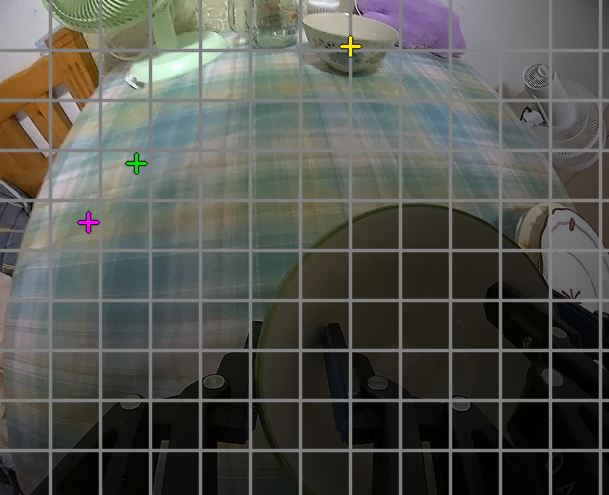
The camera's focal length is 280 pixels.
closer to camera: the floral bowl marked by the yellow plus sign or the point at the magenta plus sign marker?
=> the point at the magenta plus sign marker
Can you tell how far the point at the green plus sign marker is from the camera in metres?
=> 0.230 meters
